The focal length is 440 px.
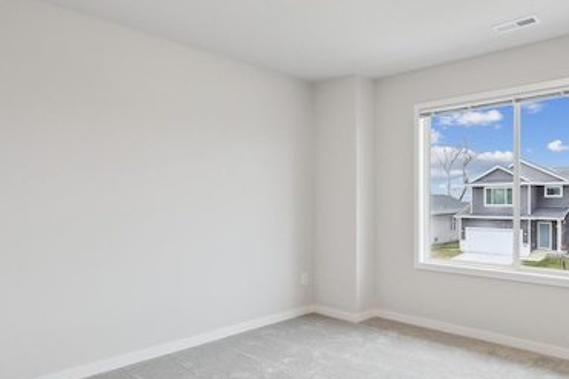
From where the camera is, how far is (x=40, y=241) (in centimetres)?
312

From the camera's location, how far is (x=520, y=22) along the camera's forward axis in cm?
289

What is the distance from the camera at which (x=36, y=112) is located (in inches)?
124

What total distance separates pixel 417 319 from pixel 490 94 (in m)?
2.19

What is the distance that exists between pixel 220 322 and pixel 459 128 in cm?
280

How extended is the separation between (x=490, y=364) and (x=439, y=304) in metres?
0.95

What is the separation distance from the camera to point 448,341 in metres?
3.53

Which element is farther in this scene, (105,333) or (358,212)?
(358,212)

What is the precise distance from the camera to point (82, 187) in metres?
3.31

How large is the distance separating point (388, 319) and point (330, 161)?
5.65ft

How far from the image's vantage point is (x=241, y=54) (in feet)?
13.0

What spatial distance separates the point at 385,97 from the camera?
444 centimetres

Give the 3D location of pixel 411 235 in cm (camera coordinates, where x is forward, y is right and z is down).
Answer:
(415, 125, 45)

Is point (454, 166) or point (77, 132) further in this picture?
point (454, 166)

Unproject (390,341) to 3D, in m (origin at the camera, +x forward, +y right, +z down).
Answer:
(3.62, 0.91, 1.30)

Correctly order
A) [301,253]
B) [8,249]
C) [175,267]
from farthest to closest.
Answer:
1. [301,253]
2. [175,267]
3. [8,249]

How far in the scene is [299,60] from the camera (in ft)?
13.3

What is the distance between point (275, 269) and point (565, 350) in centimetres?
264

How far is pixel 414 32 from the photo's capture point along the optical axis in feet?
10.6

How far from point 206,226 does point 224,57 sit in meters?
1.47

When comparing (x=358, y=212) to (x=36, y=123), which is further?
(x=358, y=212)

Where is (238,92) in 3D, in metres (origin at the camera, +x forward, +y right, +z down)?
(4.17, -0.38, -0.86)

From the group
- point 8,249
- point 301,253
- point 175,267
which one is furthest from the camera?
point 301,253
